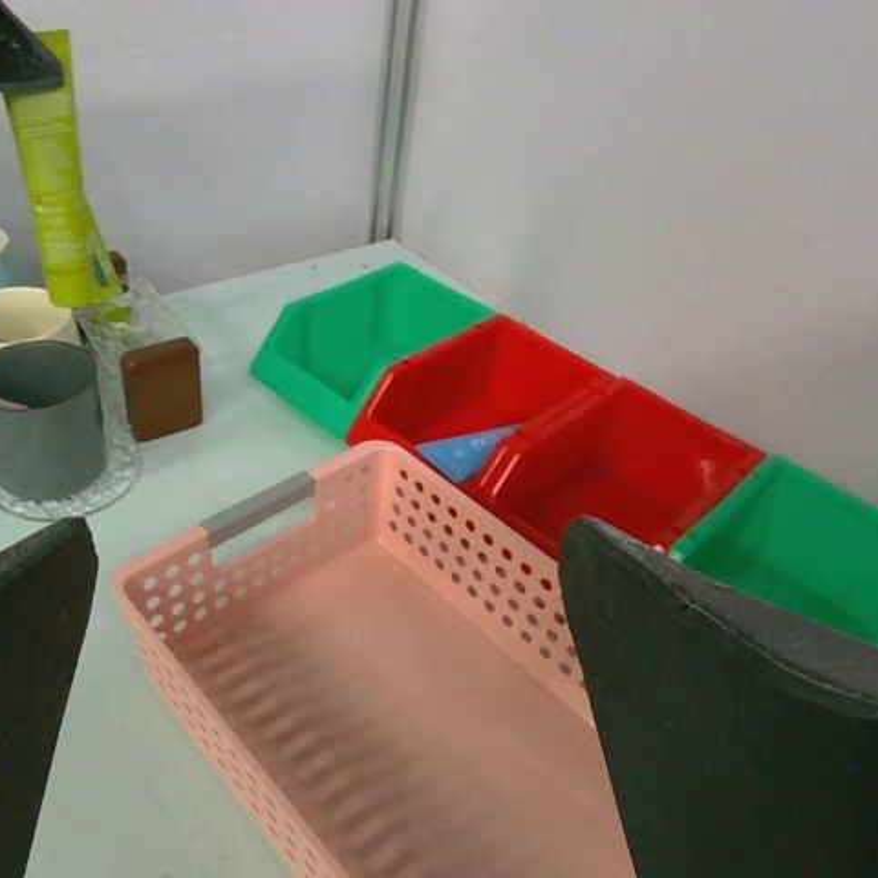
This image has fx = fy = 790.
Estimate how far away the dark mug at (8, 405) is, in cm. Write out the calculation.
Physical span ≈ 11.1 cm
Edge pixels: (0, 349), (21, 497)
Span in the image = √((21 − 0)² + (497 − 349)²) = 149 px
Distance from the camera = focal length × physical span / span in the image = 790 × 11.1 / 149 = 58.9 cm
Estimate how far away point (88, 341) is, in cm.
65.5
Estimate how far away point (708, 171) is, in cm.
62.7
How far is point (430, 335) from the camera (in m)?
0.74
